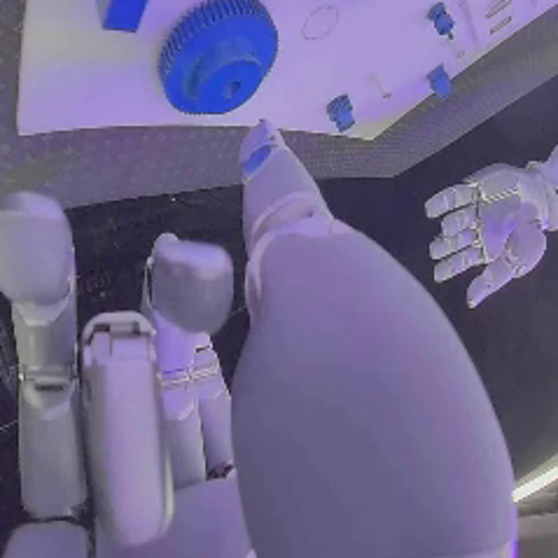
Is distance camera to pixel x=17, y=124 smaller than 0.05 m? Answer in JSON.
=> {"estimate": false}
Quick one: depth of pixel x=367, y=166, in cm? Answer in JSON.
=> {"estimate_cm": 55.1}
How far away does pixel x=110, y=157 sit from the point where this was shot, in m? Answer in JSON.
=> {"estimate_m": 0.181}
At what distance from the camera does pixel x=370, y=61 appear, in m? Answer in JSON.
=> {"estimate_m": 0.223}
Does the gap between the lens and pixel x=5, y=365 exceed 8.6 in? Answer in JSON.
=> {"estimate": true}
